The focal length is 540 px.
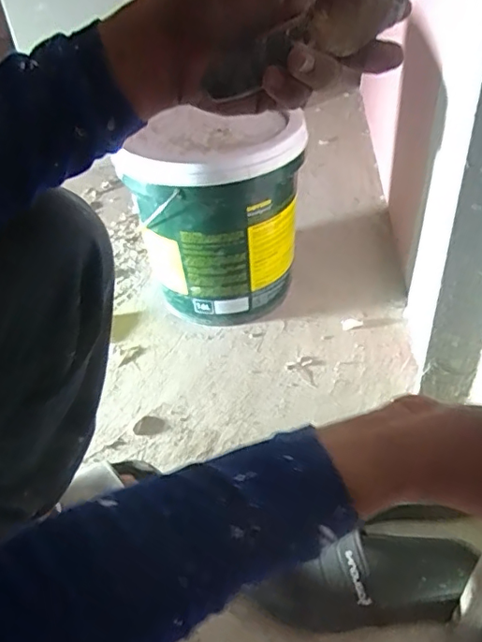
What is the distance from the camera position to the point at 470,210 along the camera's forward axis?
1.925 feet

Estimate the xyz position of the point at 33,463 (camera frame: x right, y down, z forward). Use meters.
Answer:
(-0.191, 0.131, 0.494)

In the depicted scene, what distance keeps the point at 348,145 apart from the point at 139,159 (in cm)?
90.8

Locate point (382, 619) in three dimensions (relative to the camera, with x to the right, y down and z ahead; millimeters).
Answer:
(149, 315, 566)

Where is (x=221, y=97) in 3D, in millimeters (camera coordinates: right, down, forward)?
(-11, -129, 313)

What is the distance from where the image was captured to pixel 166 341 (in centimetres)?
97.1

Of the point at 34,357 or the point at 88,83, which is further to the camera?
the point at 34,357

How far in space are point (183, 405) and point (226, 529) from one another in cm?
60.0

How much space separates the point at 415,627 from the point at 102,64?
62.3 centimetres

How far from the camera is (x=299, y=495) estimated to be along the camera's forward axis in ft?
0.858

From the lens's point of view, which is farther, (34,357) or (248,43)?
(34,357)

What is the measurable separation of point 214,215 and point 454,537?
544 millimetres

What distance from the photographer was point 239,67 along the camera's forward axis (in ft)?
0.991

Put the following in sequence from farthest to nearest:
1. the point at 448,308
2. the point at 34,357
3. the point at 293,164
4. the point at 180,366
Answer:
the point at 180,366 > the point at 293,164 > the point at 448,308 > the point at 34,357

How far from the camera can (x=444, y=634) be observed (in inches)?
22.87

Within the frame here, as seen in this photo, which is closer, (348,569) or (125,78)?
(125,78)

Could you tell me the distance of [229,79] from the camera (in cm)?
30.6

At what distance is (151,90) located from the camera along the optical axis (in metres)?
0.318

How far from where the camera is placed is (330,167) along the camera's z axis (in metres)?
1.478

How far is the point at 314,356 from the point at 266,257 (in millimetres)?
185

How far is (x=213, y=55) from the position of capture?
0.992ft

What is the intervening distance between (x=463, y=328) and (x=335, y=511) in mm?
514

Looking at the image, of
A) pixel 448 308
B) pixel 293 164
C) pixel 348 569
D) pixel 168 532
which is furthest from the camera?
pixel 293 164
